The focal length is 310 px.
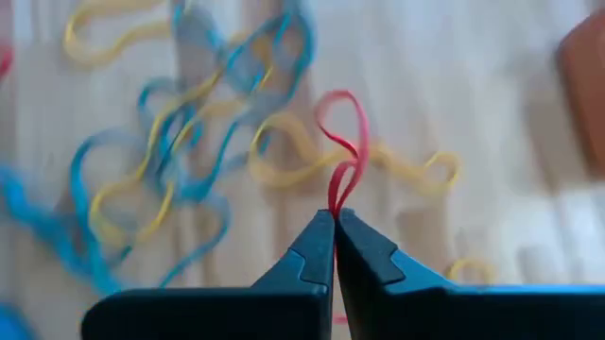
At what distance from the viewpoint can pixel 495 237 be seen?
226mm

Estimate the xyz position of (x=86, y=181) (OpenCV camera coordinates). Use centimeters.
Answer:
(-12.6, 0.7, 17.3)

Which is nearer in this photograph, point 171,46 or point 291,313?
point 291,313

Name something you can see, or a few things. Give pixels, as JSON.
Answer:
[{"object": "red band", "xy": [362, 153]}]

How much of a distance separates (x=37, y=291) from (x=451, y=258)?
0.819 ft

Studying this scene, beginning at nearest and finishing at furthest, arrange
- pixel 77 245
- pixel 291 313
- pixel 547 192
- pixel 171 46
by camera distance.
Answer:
pixel 291 313, pixel 77 245, pixel 171 46, pixel 547 192

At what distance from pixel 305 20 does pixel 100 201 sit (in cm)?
17.9

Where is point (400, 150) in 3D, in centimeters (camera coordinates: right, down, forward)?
(6.6, -1.4, 22.1)

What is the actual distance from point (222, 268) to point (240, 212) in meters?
0.034

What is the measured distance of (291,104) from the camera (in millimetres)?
208

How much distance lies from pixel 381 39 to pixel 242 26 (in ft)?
0.340

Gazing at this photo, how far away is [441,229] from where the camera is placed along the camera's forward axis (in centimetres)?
21.7

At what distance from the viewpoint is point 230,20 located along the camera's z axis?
209 millimetres

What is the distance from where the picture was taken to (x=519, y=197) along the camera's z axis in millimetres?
236

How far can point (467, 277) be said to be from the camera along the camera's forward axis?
0.707 ft

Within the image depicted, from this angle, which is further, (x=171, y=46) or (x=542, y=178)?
(x=542, y=178)

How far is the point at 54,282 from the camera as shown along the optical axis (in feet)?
0.531

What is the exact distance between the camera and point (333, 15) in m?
0.227
